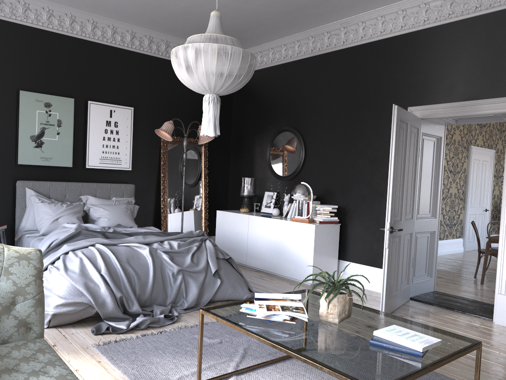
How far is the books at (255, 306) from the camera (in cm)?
293.8
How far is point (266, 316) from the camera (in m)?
2.909
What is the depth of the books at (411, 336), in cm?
254.1
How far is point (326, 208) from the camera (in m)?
6.556
